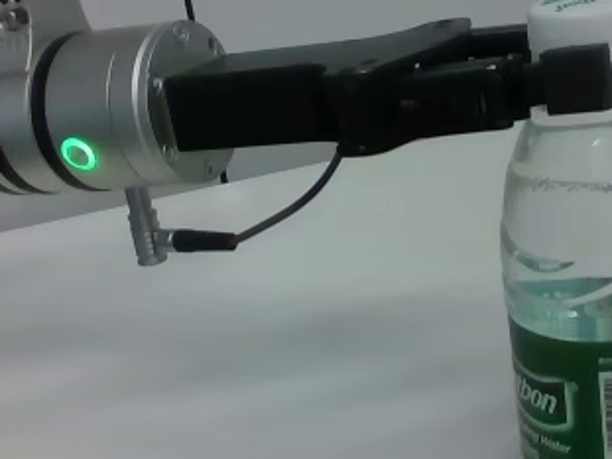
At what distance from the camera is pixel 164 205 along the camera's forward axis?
75.8 centimetres

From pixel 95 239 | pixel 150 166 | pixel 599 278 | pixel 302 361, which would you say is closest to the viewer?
pixel 599 278

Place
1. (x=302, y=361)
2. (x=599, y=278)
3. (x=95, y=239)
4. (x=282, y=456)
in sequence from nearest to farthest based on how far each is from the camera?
(x=599, y=278) < (x=282, y=456) < (x=302, y=361) < (x=95, y=239)

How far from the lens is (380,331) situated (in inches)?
21.84

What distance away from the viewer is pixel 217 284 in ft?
2.072

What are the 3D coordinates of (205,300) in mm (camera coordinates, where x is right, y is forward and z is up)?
(-51, 618, -36)

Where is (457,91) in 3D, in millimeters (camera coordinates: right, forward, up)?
(45, 350, 41)

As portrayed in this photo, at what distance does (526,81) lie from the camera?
345mm

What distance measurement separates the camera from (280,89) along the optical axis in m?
0.371

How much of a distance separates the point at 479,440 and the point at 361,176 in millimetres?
321

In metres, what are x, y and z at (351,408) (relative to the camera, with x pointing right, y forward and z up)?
(0.019, 0.494, -0.074)

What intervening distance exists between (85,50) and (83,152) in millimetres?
35

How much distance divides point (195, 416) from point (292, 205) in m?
0.207

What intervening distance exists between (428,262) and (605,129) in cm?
28.0

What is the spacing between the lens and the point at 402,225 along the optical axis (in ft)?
2.204

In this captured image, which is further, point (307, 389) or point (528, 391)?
point (307, 389)

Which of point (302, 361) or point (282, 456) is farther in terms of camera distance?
point (302, 361)

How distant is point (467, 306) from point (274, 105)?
0.729 ft

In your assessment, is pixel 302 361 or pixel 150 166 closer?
pixel 150 166

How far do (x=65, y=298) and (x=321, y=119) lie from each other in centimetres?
31.7

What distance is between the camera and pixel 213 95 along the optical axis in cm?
38.6

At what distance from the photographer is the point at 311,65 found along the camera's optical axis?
367 mm

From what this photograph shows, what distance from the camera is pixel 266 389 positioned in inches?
20.45
